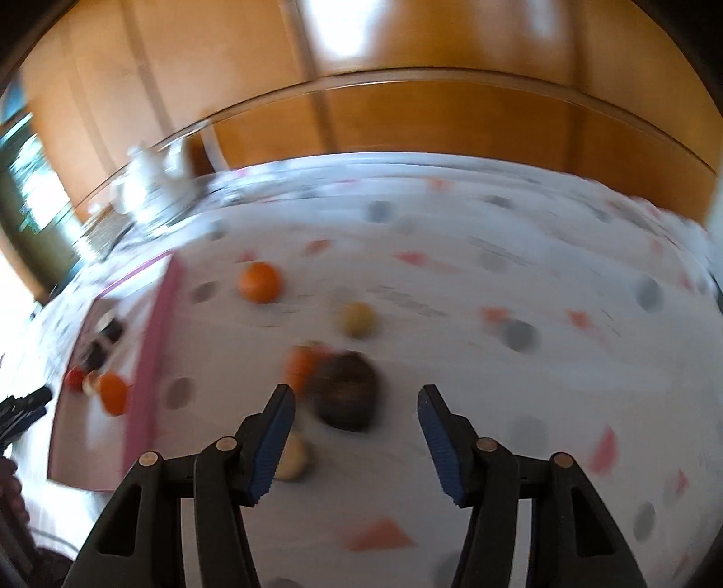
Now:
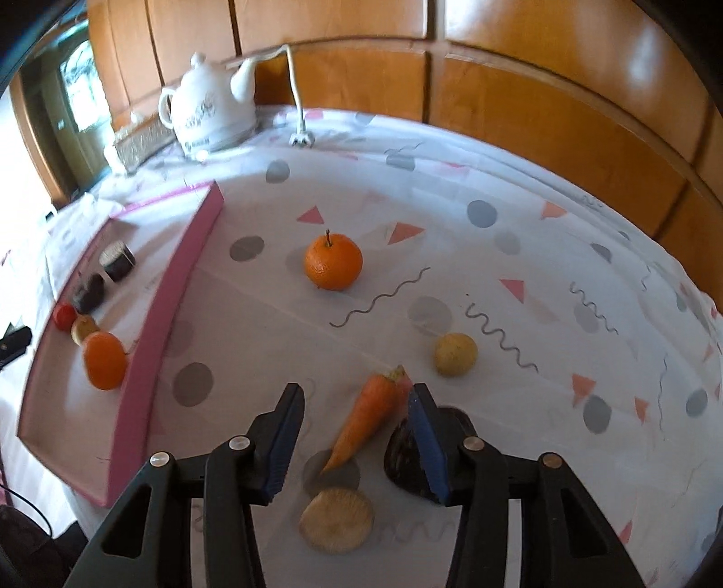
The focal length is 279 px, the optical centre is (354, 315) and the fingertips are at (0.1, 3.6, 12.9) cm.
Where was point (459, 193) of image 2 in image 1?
[358, 202]
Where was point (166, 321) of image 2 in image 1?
[153, 357]
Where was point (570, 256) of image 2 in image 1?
[467, 217]
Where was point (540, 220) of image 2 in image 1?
[432, 198]
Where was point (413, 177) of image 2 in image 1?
[319, 202]
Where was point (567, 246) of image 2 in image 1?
[463, 210]
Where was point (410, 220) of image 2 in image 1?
[321, 236]
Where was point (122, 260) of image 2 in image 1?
[113, 326]
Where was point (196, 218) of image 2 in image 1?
[165, 281]
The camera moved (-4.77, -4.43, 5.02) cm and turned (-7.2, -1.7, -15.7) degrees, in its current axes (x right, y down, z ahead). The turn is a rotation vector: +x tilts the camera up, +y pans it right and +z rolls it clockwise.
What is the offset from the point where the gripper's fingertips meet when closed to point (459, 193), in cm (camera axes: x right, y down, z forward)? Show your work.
Same point in image 1: (358, 202)
Lens distortion: too large to triangulate
Depth by eye ≈ 23.8 cm
Right of the camera ≈ 10.2 cm
Down from the camera ≈ -11.8 cm
Offset = (right, down, depth) - fingertips = (10.2, -11.8, 23.8) - (0.1, 3.6, 12.9) = (10.1, -15.4, 10.9) cm
Between the fingers? no
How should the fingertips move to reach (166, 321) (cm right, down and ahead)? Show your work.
Same point in image 1: (153, 357)
Lens distortion: too large to triangulate
Depth by eye ≈ 16.7 cm
Right of the camera ≈ -13.5 cm
Down from the camera ≈ 0.4 cm
Offset = (right, down, depth) - fingertips = (-13.5, 0.4, 16.7) - (0.1, 3.6, 12.9) = (-13.6, -3.2, 3.8) cm
Between the fingers? no
